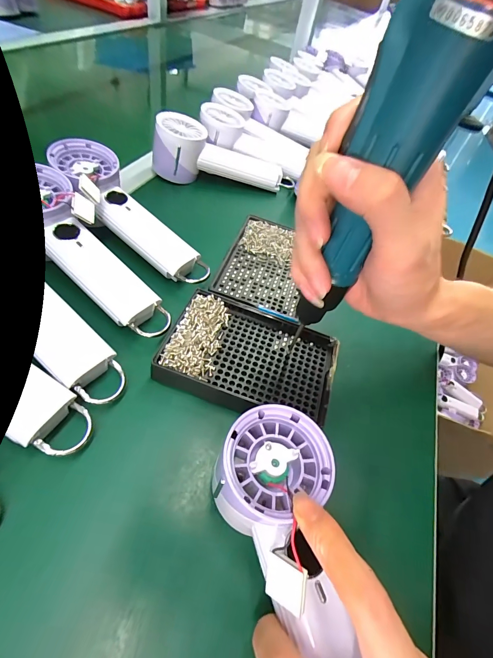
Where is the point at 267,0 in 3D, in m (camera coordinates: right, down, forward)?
(0.102, -1.564, 1.541)

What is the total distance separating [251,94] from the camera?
20.35 inches

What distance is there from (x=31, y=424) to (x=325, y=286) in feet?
0.653

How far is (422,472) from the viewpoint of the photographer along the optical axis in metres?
0.264

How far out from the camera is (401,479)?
0.266 meters

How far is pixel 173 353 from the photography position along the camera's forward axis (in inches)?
9.71

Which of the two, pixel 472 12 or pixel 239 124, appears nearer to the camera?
pixel 472 12

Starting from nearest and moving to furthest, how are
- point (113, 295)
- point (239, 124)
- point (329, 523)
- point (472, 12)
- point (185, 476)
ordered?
point (472, 12) < point (329, 523) < point (185, 476) < point (113, 295) < point (239, 124)

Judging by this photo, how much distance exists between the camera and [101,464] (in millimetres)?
216

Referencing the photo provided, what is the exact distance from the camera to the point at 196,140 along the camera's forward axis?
15.26 inches

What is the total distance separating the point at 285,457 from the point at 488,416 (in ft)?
3.195

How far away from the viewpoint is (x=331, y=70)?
29.84 inches

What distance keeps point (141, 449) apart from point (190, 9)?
136.2cm

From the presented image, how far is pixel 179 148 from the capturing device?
388 millimetres

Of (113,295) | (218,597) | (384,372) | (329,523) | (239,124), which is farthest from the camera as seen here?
(239,124)

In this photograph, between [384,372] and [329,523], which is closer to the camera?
[329,523]

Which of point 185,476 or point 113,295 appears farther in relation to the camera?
point 113,295

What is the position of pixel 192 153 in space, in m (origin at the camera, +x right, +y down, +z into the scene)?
(-0.066, -0.215, 0.397)

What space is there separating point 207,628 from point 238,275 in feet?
0.864

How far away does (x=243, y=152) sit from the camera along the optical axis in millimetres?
443

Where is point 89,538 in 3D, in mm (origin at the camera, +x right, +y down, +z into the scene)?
(-94, 125, 193)

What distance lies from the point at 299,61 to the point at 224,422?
771mm

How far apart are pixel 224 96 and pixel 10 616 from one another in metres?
0.586
